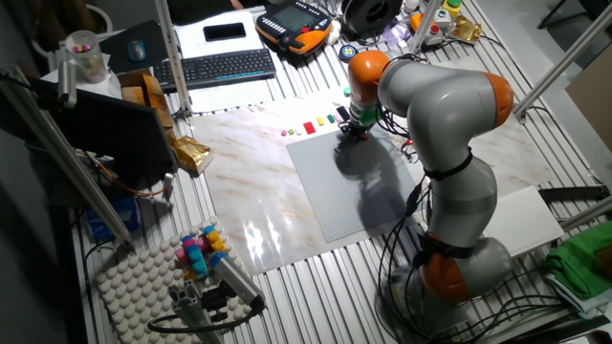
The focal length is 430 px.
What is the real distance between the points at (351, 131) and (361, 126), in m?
0.09
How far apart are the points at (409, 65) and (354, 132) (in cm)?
51.0
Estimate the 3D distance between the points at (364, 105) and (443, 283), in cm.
57.1
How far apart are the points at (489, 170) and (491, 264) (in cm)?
22.3
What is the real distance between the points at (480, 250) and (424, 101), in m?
0.38
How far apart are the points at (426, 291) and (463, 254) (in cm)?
12.6
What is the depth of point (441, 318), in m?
1.15
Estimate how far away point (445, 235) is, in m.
0.93
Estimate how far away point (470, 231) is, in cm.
91.4
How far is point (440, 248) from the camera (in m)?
0.94
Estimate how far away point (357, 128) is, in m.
1.47
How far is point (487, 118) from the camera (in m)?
0.83
